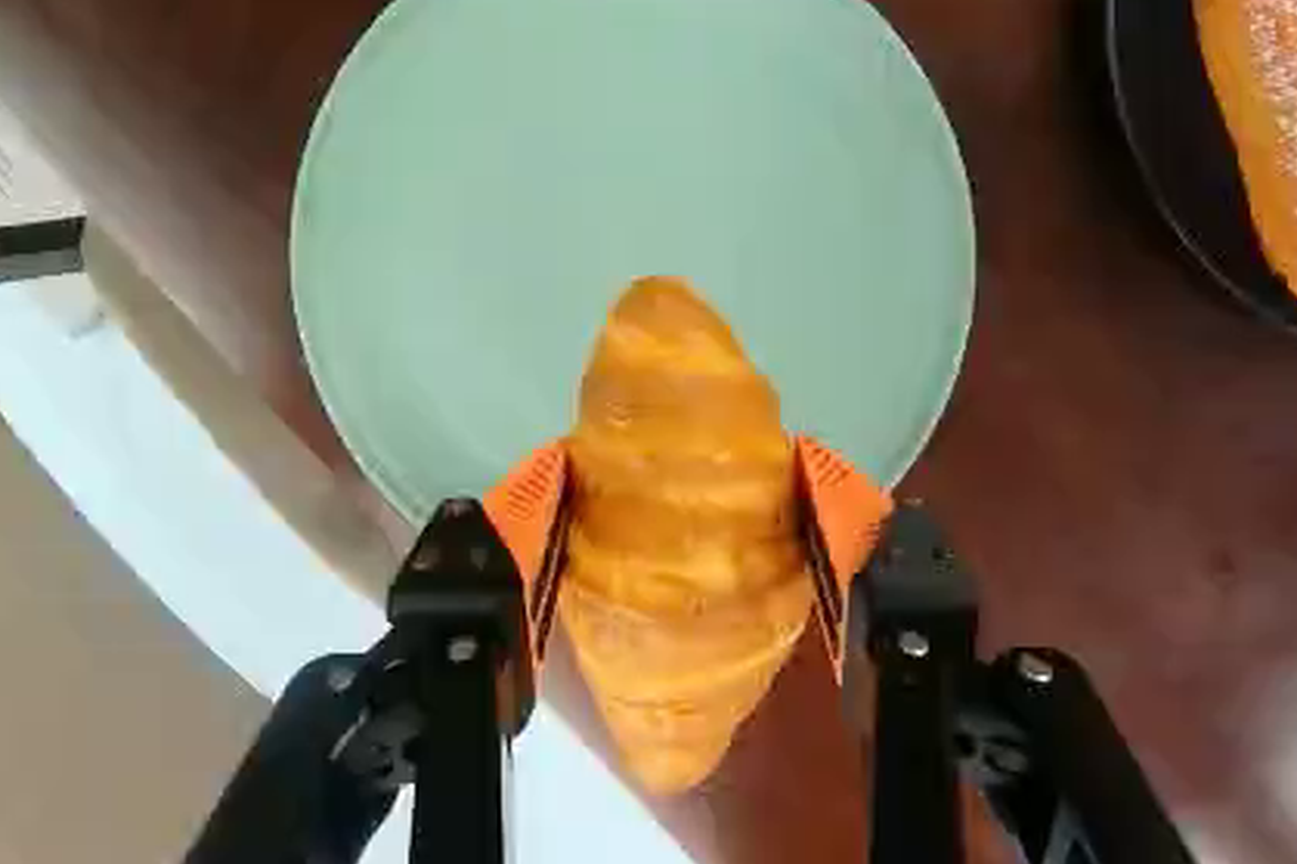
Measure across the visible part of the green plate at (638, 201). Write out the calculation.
Physical size ≈ 25.3 cm
Edge pixels: (295, 229), (964, 176)
Size in the image = √((964 − 295)² + (229 − 176)²) = 671 px
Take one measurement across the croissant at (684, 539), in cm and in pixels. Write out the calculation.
Physical size ≈ 13.2 cm
Edge pixels: (684, 283), (684, 788)
Size in the image = 788 − 283 = 505 px
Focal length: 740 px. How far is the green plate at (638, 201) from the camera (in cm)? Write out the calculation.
Depth = focal length × physical size / size in the image = 740 × 25.3 / 671 = 27.9 cm
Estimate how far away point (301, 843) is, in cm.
10.0
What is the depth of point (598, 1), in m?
0.27
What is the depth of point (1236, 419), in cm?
26.9
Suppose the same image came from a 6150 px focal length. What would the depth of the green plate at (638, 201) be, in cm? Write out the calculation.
Depth = focal length × physical size / size in the image = 6150 × 25.3 / 671 = 231.9 cm
